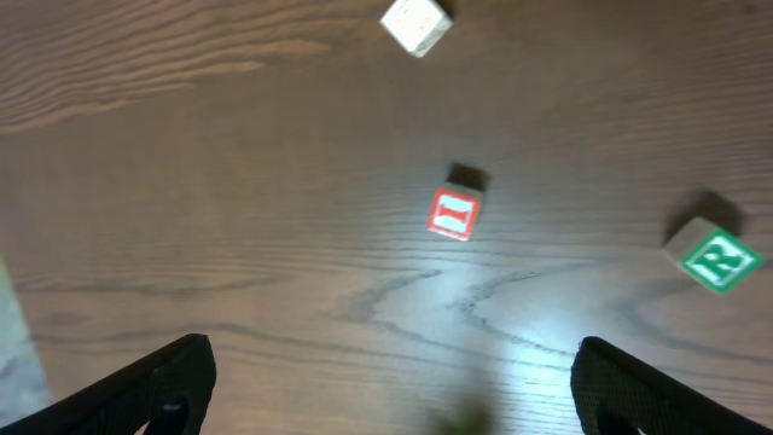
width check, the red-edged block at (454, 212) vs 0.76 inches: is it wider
yes

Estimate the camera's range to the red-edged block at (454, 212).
Maybe 26.1 centimeters.

